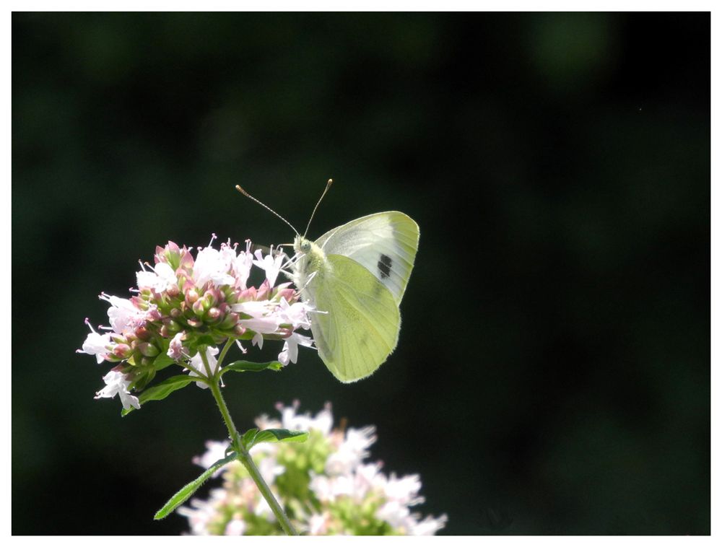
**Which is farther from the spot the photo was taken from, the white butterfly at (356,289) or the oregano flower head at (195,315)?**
The white butterfly is the more distant one.

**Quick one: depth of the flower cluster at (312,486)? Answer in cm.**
21.3 centimeters.

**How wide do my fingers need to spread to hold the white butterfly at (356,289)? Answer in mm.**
Around 20 millimeters, I'd say.

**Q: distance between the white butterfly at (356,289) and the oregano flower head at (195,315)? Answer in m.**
About 0.065 meters, straight-line.

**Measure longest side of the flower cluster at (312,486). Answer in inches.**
It's 1.7 inches long.

